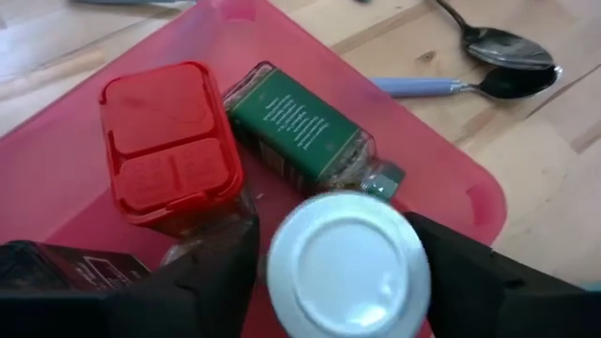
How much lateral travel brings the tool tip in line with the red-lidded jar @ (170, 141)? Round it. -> 6 cm left
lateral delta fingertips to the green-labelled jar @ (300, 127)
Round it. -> 1 cm left
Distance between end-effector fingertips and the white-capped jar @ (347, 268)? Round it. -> Roughly 3 cm
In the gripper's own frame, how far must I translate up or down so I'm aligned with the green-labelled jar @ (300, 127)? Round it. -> 2 cm up
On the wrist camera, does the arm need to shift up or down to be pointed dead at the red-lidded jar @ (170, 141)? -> Up
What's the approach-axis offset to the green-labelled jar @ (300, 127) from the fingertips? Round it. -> Roughly 7 cm
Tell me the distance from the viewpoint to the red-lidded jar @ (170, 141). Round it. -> Roughly 11 cm
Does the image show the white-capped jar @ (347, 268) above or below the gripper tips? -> Below
